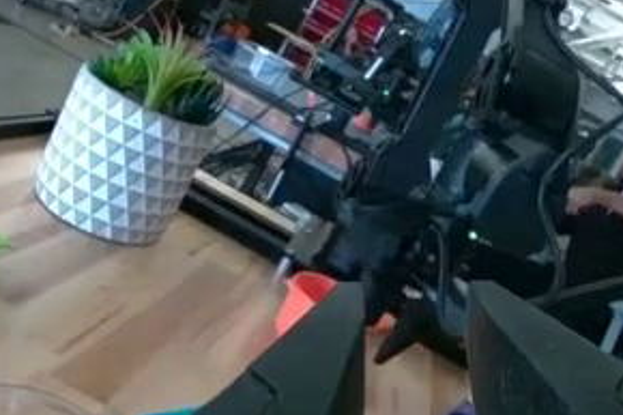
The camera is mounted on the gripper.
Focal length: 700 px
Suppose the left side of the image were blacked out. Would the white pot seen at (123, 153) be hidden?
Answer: yes
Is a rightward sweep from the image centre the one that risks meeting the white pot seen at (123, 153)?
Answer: no
